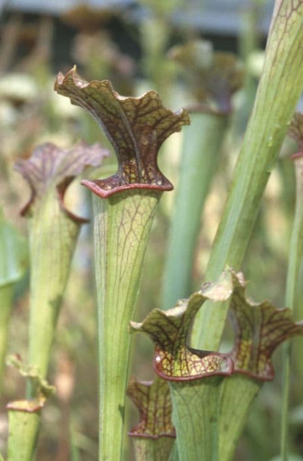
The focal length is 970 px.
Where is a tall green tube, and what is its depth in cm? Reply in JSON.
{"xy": [191, 201], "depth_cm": 97.1}
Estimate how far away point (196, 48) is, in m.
1.027
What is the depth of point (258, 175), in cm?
72.9
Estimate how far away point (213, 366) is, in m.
0.703
